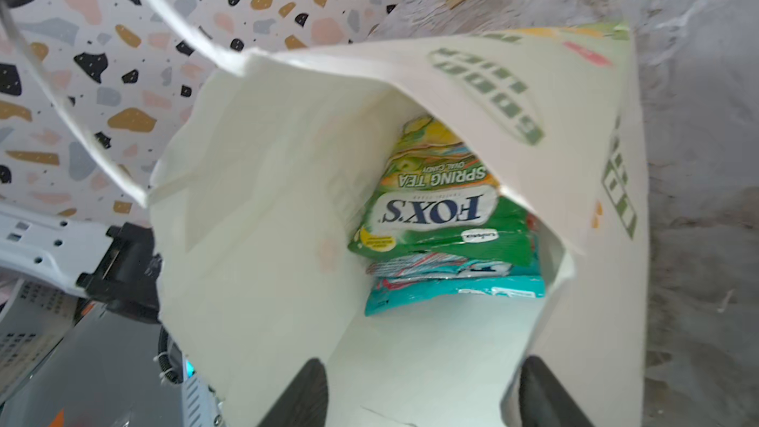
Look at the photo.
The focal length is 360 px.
Is the separation between the snacks at (434, 265) and the tool tip below 0.19 m? Write 1 for yes and 0 for no.
1
Relative to the hand, does the green packet at (440, 207) fall on the left or right?
right
if the hand moves 0.2 m straight ahead, does it still fall short of the green packet at (440, 207)
Write 1 for yes and 0 for no.
0
